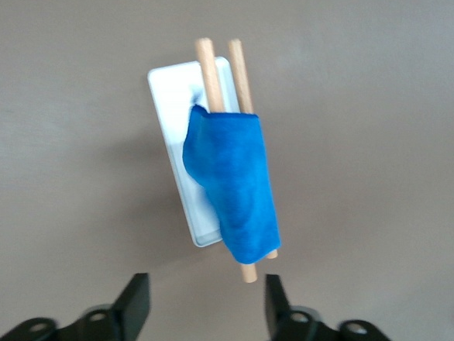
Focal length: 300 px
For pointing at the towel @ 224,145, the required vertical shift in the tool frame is up.
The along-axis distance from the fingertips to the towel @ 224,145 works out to 12.1 cm.
